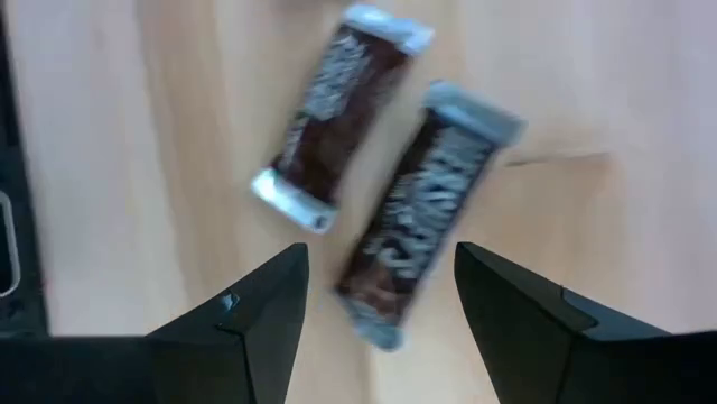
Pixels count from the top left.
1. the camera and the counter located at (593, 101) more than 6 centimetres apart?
yes
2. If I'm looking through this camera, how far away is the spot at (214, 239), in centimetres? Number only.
14.2
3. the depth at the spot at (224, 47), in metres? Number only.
0.139
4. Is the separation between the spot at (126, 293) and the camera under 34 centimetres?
yes
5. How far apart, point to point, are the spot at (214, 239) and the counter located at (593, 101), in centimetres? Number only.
14.4
